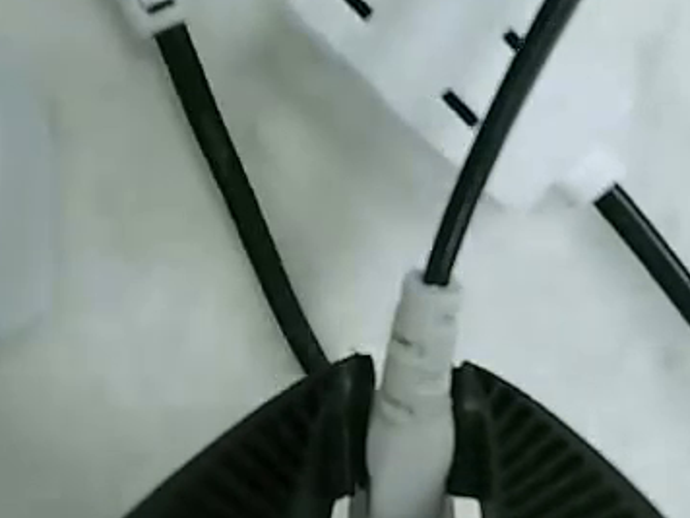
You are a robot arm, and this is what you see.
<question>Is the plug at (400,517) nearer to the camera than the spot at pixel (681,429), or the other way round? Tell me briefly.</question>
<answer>Going with the plug at (400,517).</answer>
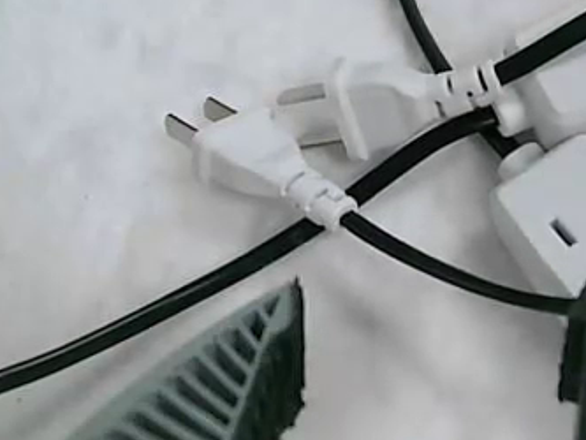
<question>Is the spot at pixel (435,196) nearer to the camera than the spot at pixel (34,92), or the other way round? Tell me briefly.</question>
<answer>Going with the spot at pixel (435,196).</answer>
